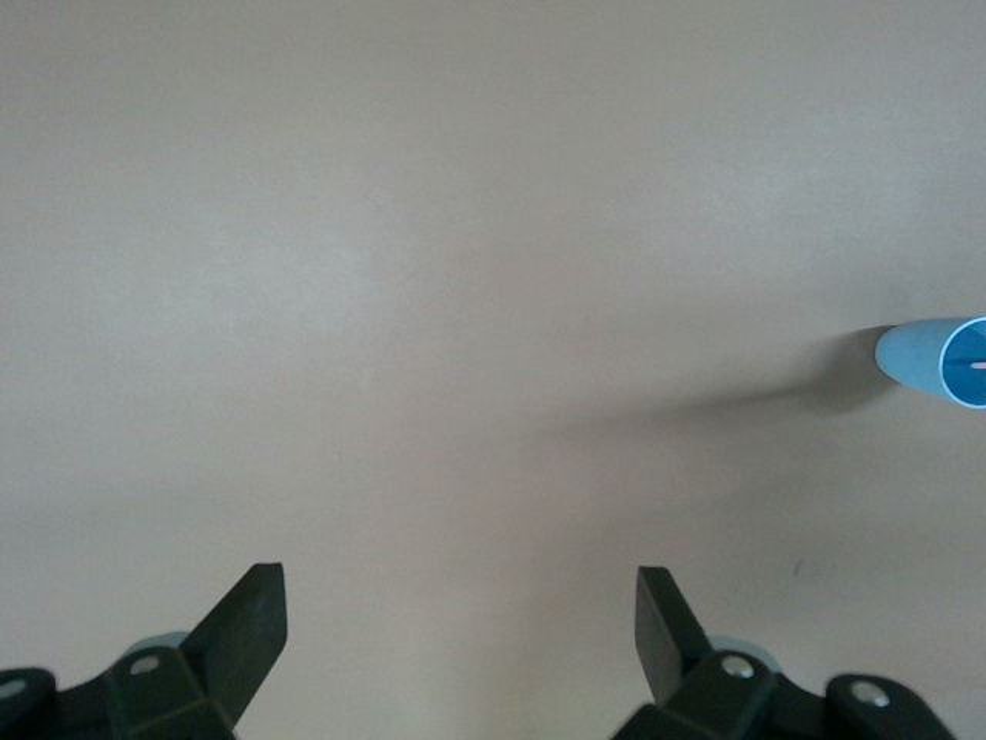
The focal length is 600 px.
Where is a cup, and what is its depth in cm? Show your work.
Pixel: (932, 359)
Edges: (929, 319), (929, 393)
Apparent size = 393 − 319 = 74 px
Real size ≈ 6.8 cm
Depth = focal length × real size ÷ apparent size = 600 × 6.8 ÷ 74 = 55.1 cm
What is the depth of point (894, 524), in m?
0.62
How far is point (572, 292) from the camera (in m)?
0.58
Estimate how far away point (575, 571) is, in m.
0.62
